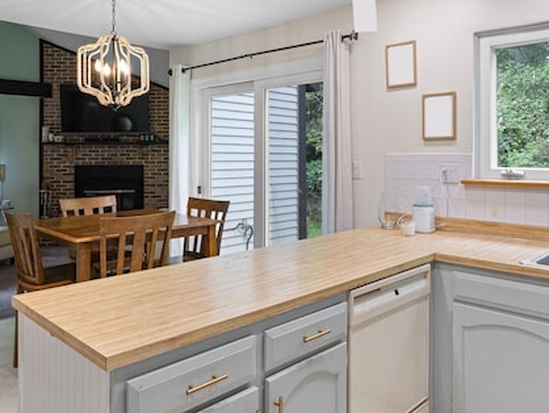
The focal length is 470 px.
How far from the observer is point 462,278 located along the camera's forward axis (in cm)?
209

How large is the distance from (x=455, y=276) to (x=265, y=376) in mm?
1080

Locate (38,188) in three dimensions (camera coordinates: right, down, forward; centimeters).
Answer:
(-356, -29, 736)

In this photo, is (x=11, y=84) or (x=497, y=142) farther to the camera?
(x=11, y=84)

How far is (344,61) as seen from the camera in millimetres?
3191

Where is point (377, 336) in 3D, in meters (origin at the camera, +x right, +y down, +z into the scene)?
(0.40, 0.50, 1.89)

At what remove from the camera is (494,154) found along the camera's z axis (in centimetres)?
264

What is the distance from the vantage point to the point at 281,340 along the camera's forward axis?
1476mm

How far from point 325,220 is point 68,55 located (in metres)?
5.82

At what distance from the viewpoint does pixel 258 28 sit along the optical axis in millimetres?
3925

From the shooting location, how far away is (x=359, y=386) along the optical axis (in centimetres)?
182

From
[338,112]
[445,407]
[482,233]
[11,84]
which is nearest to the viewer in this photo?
[445,407]

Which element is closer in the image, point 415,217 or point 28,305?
point 28,305

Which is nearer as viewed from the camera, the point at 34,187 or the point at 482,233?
the point at 482,233

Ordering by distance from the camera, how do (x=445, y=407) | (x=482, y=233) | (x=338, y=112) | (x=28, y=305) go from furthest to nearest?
(x=338, y=112) > (x=482, y=233) > (x=445, y=407) > (x=28, y=305)

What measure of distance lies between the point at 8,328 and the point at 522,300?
350 centimetres

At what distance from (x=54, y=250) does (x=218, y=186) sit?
3367mm

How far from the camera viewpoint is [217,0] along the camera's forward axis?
10.6 ft

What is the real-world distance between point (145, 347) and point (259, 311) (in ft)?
1.19

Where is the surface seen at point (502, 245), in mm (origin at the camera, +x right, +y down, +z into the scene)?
(1131, 189, 2329)

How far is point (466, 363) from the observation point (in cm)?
213

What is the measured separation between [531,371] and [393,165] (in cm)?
145

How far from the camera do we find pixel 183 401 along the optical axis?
1.23m
